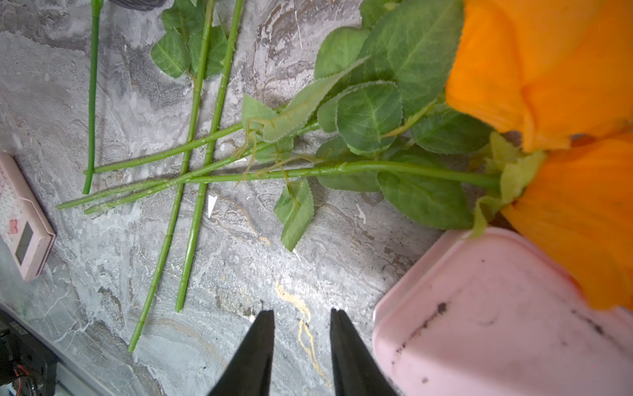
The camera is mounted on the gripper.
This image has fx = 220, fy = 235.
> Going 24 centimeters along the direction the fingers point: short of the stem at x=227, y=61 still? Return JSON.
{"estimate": false}
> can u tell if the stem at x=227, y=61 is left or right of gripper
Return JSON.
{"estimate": "left"}
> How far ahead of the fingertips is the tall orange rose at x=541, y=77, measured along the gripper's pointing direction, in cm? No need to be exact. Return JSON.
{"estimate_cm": 1}
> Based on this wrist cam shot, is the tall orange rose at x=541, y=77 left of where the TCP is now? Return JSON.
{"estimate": false}
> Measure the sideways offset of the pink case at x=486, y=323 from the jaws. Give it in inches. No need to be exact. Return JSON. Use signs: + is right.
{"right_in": 3}
